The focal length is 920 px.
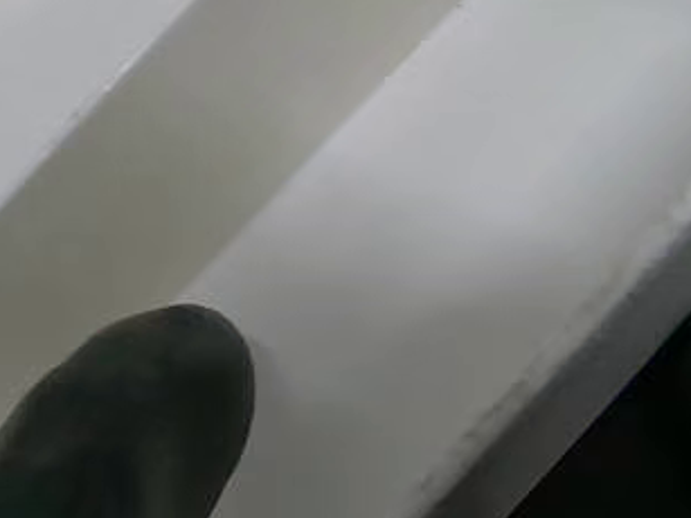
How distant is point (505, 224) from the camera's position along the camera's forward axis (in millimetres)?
113

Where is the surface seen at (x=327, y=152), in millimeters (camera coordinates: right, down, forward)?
(-2, -15, 126)

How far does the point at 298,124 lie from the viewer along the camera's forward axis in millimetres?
121

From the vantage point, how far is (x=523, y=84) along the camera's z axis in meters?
0.12

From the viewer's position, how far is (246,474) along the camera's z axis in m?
0.10

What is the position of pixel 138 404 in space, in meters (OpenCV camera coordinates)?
(-0.017, 0.012, 0.078)

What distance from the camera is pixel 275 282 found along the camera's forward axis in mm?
121

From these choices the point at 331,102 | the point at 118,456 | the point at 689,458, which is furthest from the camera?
the point at 331,102

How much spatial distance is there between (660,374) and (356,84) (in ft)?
0.19

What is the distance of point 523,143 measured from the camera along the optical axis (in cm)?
11.7

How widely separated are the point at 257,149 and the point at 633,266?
5.8 centimetres

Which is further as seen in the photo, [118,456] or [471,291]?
[471,291]

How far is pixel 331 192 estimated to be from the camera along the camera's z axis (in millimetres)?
124

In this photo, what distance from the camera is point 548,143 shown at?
11.5 centimetres

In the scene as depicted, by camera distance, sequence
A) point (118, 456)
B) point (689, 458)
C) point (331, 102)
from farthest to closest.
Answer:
point (331, 102) → point (689, 458) → point (118, 456)

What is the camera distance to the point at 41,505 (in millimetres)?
62

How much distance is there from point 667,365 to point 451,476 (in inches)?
1.44

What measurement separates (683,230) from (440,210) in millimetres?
48

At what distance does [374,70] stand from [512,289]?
4.1 centimetres

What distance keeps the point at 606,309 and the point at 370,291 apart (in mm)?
44

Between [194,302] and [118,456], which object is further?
[194,302]

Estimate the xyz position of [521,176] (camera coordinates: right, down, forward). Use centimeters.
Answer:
(2.2, -1.0, 11.5)
